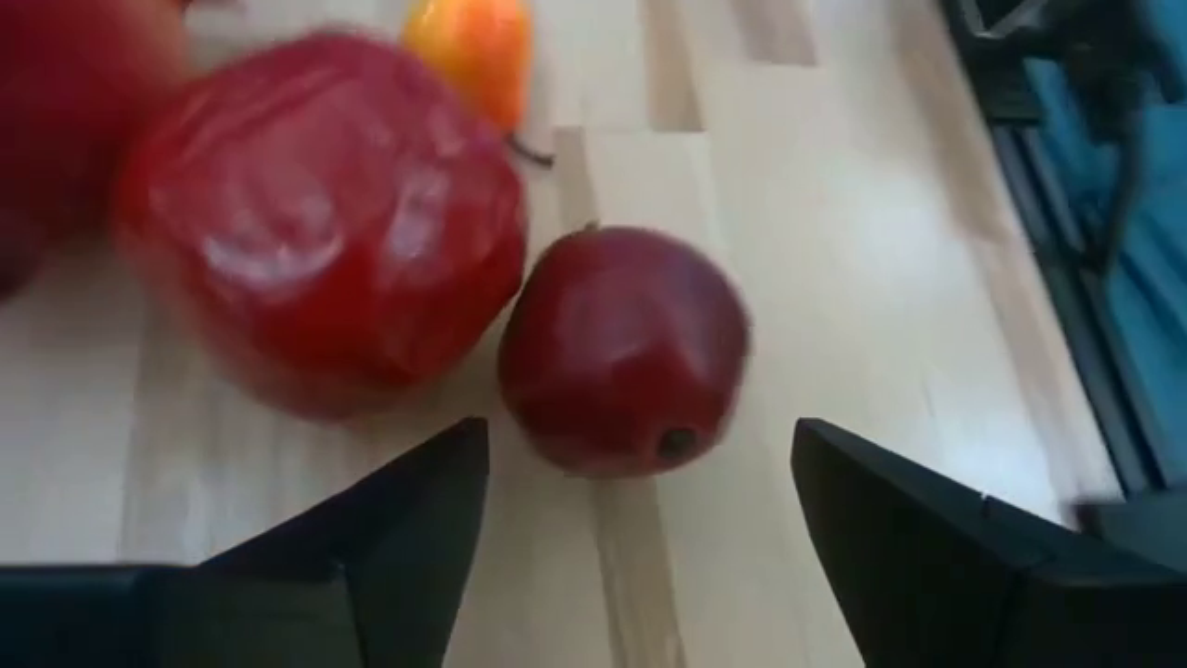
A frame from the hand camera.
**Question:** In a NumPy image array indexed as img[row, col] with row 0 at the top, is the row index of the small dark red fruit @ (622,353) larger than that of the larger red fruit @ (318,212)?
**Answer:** yes

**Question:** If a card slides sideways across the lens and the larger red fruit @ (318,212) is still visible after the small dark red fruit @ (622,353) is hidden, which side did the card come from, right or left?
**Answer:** right

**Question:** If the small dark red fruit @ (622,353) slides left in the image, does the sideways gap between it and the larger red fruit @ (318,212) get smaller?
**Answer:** yes

